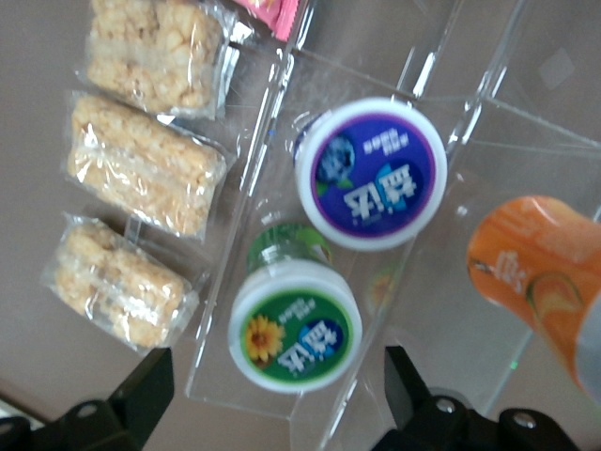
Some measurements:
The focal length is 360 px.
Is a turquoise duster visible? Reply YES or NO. NO
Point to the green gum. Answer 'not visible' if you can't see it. (294, 324)
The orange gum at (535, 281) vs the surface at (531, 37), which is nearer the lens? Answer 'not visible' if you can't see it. orange gum at (535, 281)
